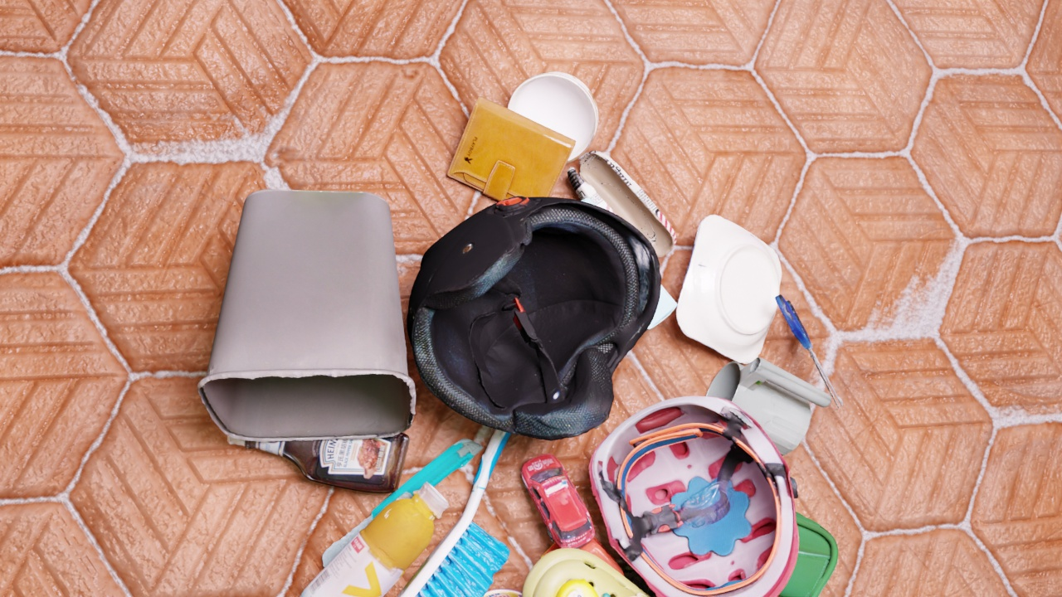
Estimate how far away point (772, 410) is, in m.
0.88
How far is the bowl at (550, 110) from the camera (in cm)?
94.8
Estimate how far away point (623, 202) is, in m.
0.92
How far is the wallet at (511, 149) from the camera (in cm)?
93.8
